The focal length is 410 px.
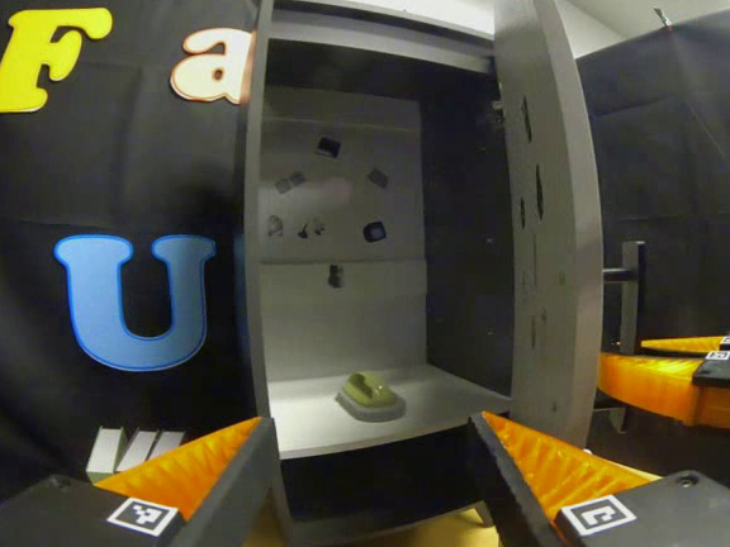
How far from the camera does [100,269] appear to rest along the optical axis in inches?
26.48

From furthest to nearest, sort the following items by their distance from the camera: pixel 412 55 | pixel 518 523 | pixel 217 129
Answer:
pixel 217 129 > pixel 412 55 > pixel 518 523

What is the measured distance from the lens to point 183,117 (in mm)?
728

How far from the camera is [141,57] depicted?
26.03 inches

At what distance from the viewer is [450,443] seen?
76.4 centimetres

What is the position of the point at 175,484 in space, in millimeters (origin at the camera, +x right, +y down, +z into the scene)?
(-56, 73, 96)

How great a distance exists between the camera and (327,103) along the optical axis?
0.724 m

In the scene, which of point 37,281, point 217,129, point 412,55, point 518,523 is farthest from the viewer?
point 217,129

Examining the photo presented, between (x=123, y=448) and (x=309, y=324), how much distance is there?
419 millimetres

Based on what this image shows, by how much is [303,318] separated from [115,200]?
454mm

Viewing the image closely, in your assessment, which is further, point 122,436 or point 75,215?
point 75,215

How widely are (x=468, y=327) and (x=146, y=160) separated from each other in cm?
71.4

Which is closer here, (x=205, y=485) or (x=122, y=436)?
(x=205, y=485)

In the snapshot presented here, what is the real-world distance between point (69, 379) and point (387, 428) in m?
0.644

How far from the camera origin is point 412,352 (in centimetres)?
81.1

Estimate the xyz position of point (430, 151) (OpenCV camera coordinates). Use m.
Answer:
(0.131, -0.276, 0.768)

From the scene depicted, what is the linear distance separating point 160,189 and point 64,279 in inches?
11.39

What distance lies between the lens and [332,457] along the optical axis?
721mm

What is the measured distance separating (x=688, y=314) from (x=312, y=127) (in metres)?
0.978

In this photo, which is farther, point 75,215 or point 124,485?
point 75,215

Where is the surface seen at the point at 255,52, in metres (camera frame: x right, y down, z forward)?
(-0.127, -0.281, 0.384)

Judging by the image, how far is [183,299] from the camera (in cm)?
76.0

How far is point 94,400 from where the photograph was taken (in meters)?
0.669
